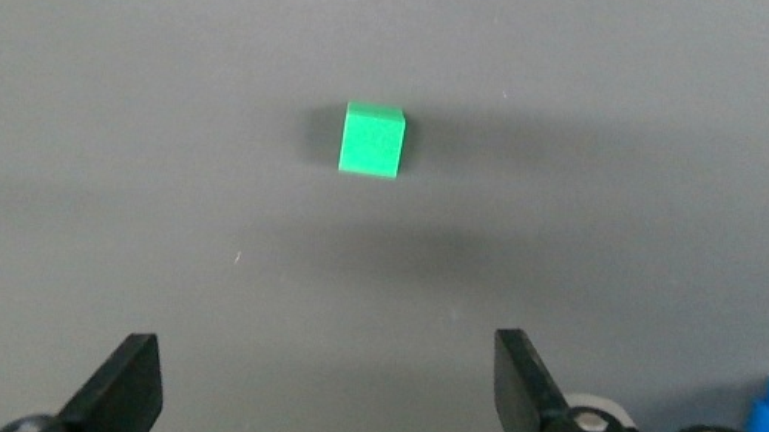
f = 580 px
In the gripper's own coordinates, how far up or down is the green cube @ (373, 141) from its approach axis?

0.053 m up.

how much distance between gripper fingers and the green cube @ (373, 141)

0.190 m.

